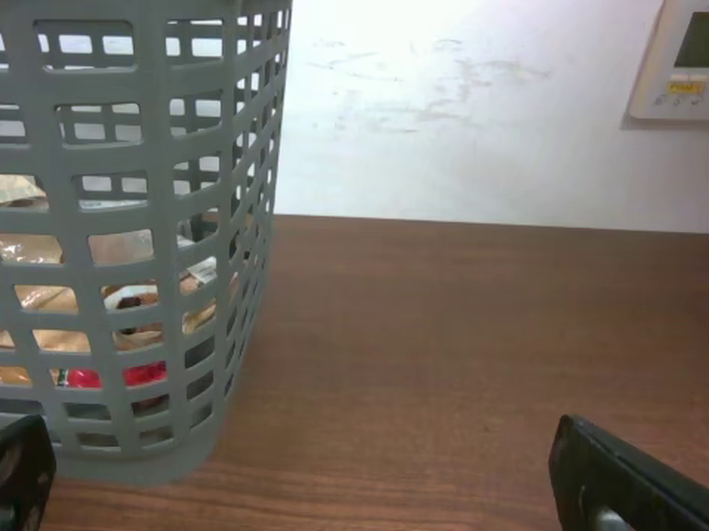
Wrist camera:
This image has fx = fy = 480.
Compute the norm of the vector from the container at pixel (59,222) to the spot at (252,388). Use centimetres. 21.3
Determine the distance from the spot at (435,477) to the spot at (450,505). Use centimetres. 1.9
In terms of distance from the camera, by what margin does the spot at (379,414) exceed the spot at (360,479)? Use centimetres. 4.7
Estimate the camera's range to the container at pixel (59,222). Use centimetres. 16.1
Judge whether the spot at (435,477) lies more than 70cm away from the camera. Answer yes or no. No.
